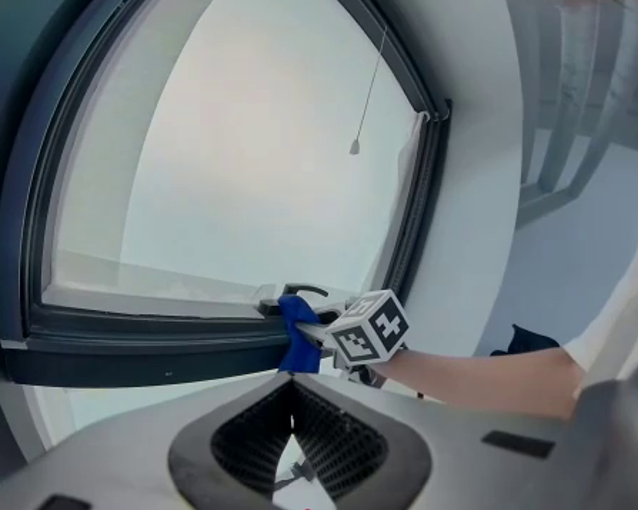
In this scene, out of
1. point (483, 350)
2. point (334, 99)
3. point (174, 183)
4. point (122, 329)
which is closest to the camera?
point (122, 329)

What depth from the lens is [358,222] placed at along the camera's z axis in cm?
56.8

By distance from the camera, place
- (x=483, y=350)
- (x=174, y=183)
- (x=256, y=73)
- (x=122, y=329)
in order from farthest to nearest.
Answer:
(x=483, y=350) → (x=256, y=73) → (x=174, y=183) → (x=122, y=329)

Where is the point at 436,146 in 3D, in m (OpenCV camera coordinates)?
(0.412, -0.375, 0.680)

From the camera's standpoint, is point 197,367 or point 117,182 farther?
point 197,367

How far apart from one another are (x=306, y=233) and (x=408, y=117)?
579mm

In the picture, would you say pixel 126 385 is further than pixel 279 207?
No

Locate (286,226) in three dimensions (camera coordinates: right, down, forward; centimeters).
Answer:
(-6.2, -5.5, 40.4)

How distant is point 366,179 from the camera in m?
0.549

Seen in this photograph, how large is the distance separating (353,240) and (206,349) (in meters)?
0.432

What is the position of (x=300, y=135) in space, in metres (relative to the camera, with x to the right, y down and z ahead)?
(-0.030, -0.223, 0.374)

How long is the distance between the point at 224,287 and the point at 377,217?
1.544ft

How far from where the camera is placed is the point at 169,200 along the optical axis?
247 mm

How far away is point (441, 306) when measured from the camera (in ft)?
2.044

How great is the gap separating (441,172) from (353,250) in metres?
0.453

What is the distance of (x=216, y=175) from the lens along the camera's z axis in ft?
0.940

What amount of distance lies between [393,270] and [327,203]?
34.8 centimetres

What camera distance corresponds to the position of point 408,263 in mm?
692

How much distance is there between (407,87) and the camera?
22.78 inches

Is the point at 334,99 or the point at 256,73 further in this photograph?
the point at 334,99

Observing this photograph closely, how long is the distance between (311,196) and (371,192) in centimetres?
22.4

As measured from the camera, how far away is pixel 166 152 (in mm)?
228

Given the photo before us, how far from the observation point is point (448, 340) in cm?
58.3
